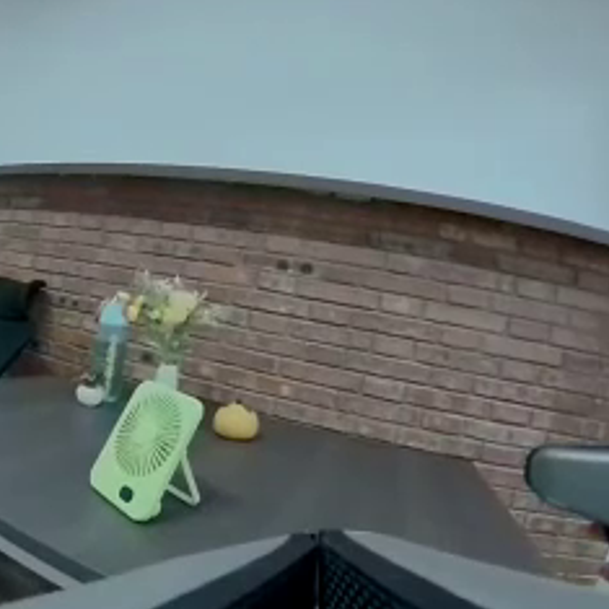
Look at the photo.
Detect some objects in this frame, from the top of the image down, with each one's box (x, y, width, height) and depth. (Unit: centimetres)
- flower bouquet in vase: [127, 272, 91, 117], 88.7 cm
- blue bottle: [91, 298, 39, 104], 90.3 cm
- green portable fan: [91, 381, 114, 140], 45.8 cm
- yellow pumpkin: [213, 402, 46, 39], 84.7 cm

